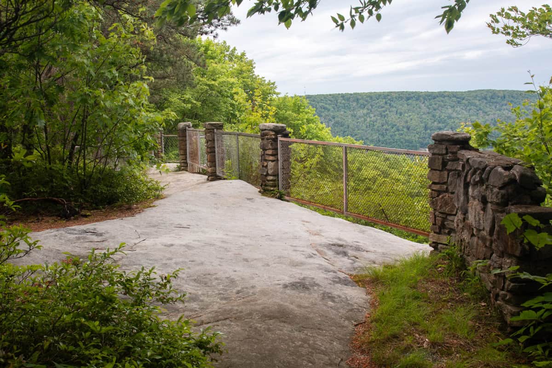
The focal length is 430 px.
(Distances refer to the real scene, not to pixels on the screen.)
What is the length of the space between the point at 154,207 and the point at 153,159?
1161 mm

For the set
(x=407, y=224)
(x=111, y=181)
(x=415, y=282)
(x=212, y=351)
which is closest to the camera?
(x=212, y=351)

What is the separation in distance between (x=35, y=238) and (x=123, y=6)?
7.49 m

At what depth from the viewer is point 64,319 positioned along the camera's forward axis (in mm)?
2295

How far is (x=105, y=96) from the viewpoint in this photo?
7.61 meters

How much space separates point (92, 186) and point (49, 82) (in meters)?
2.32

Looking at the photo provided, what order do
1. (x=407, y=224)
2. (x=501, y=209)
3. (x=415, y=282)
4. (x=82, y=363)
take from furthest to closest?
(x=407, y=224)
(x=415, y=282)
(x=501, y=209)
(x=82, y=363)

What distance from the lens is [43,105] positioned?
7.26 metres

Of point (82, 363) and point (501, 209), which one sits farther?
point (501, 209)

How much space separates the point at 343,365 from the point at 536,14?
9875 mm

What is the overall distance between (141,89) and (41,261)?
14.5ft

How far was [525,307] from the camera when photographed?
3590 mm

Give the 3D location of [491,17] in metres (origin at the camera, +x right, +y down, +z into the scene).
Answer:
(5.47, -4.21, 10.90)

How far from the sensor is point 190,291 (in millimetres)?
4508

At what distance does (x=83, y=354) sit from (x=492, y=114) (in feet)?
131

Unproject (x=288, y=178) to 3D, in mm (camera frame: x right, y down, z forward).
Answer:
(314, -143, 10672)

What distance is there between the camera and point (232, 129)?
105 feet

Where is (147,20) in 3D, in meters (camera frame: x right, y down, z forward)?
(-3.32, -4.23, 11.12)

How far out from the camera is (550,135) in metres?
3.82

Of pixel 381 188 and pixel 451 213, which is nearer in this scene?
pixel 451 213

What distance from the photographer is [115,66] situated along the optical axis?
7.91 metres

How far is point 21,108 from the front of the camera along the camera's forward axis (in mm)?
6762

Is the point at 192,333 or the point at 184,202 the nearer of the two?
the point at 192,333
